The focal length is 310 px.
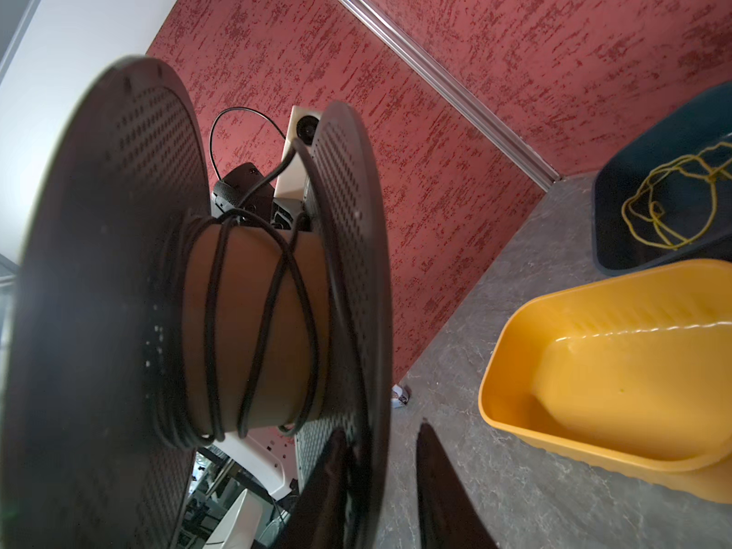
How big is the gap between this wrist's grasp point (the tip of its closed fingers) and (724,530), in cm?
27.1

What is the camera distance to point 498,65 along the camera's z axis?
1.832 feet

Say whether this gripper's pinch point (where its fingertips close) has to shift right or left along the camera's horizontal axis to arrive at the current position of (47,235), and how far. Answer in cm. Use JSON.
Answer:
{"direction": "left", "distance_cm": 5.9}

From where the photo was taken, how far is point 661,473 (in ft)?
0.620

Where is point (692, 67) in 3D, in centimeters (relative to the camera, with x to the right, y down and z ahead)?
(37.6, -22.3, 33.4)

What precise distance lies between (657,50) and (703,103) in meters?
0.080

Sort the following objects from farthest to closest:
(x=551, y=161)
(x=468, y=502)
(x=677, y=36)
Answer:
(x=551, y=161)
(x=677, y=36)
(x=468, y=502)

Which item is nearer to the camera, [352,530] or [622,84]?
[352,530]

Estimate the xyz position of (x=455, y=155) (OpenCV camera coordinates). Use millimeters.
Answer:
(227, -279, 759)

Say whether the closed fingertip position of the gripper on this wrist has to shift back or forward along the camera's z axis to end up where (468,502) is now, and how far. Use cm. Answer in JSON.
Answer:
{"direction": "back", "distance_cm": 3.1}

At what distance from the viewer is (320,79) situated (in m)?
0.738

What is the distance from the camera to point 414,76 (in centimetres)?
73.2

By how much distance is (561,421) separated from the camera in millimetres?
332

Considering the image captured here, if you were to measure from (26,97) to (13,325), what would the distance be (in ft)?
3.787

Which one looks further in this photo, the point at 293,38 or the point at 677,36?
the point at 293,38

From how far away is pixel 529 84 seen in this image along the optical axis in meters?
0.546

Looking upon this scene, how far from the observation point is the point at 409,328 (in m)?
0.833

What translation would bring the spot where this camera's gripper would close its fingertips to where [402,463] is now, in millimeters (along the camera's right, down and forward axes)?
(64, 268, 464)

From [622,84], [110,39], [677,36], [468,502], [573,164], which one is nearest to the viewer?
[468,502]

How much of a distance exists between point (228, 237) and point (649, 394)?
36.3 cm

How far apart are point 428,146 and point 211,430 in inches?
30.12

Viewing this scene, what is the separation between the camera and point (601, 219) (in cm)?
38.4

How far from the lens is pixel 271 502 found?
49.8 cm

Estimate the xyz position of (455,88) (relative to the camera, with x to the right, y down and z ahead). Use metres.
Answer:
(0.212, -0.411, 0.708)

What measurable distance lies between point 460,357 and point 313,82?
679 mm

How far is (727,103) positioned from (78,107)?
551 millimetres

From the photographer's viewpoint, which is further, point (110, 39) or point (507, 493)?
point (110, 39)
